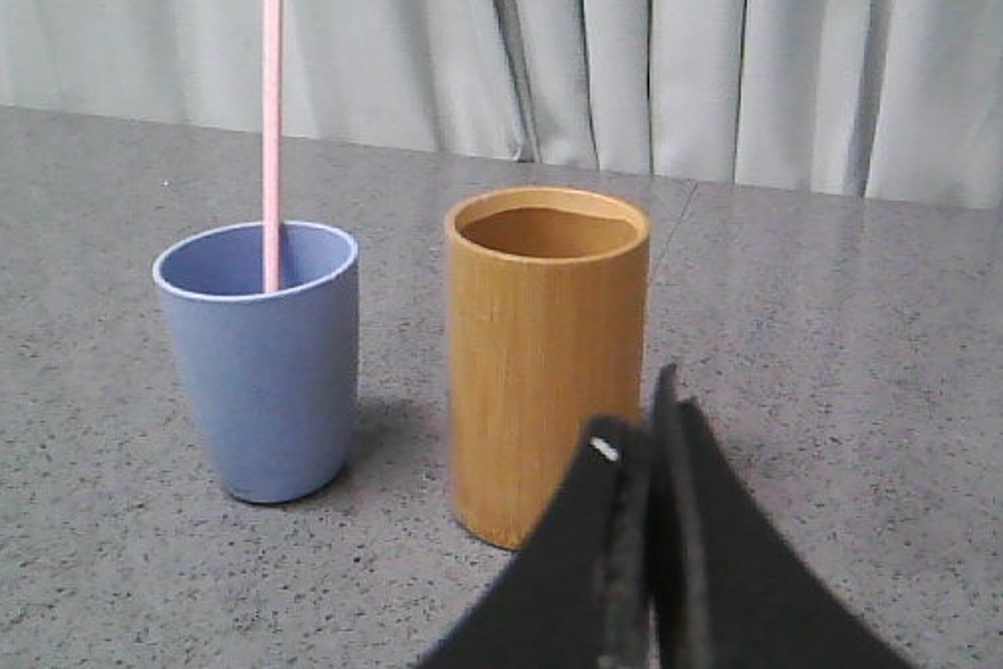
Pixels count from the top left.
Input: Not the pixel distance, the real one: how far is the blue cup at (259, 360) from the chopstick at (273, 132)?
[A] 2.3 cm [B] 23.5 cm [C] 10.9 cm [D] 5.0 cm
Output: [C]
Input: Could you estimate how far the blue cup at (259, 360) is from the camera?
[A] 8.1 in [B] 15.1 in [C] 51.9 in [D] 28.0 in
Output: [B]
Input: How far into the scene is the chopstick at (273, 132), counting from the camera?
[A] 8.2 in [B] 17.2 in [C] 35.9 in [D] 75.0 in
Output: [B]
